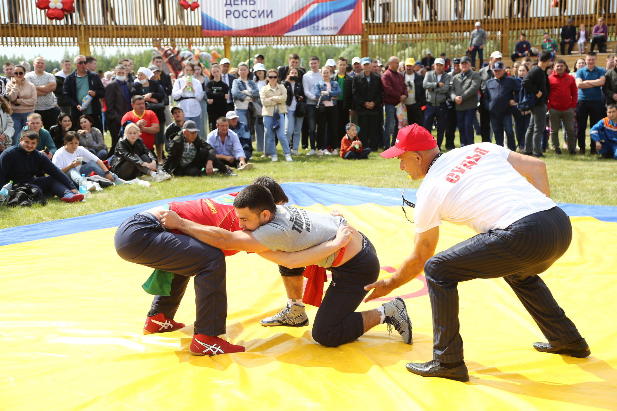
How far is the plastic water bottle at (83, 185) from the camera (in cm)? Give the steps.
Endpoints: (81, 174), (85, 200)
True size ~ 37.3 cm
Apparent size = sqrt((85 - 81)**2 + (200 - 174)**2) = 26 px
Focal length ~ 550 px
Distance = focal length * true size / apparent size = 550 * 37.3 / 26 = 789.0 cm
